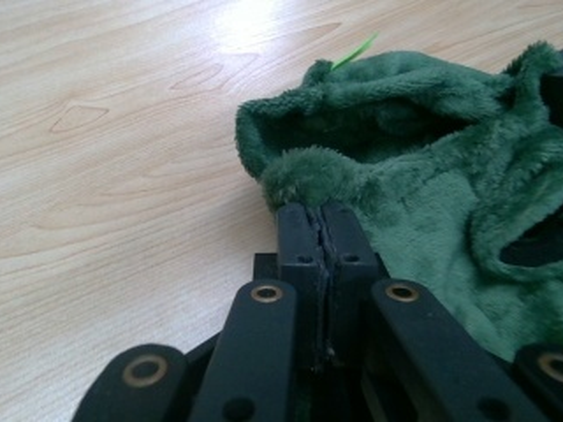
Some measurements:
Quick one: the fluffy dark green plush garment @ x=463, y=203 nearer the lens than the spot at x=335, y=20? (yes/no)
yes
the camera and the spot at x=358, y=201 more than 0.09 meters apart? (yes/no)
yes
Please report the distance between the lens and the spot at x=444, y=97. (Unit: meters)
0.147
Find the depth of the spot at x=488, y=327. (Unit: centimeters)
13.7
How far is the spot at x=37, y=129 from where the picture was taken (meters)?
0.196
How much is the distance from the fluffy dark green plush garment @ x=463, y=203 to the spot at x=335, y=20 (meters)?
0.188
